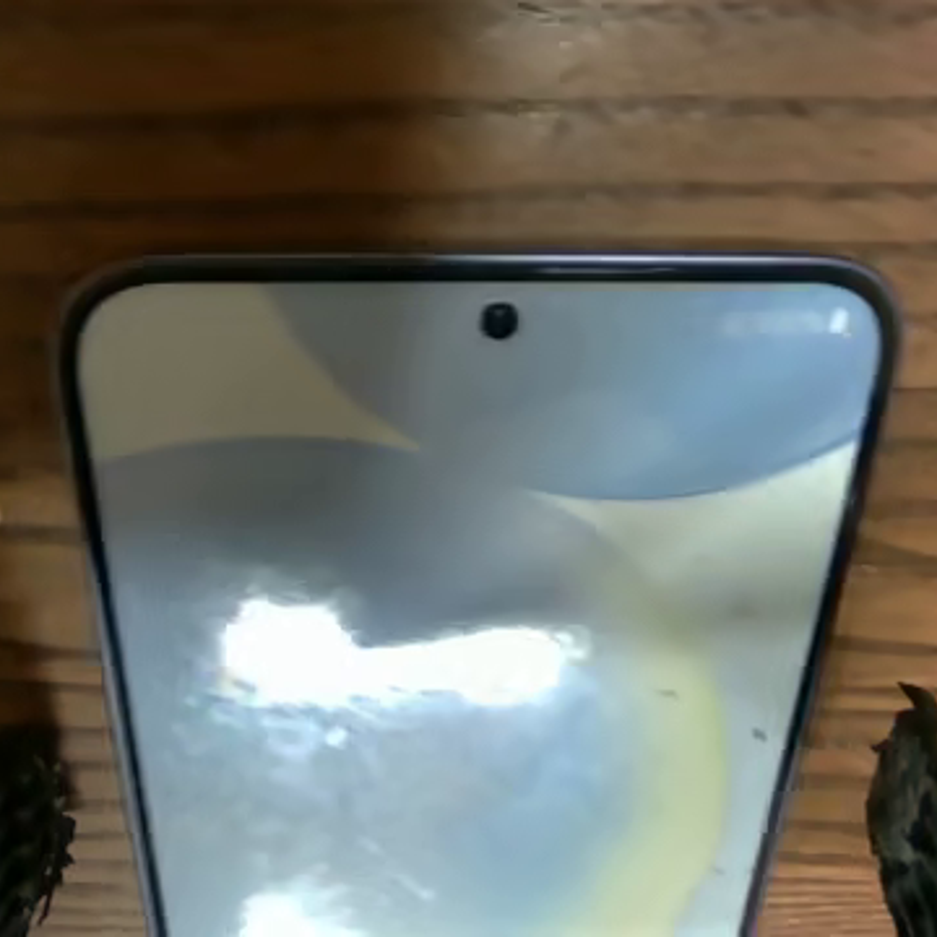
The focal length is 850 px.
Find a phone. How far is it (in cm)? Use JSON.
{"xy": [472, 480], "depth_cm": 8.7}
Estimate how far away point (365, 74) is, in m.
0.072
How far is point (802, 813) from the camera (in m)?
0.115
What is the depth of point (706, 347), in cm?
8.4
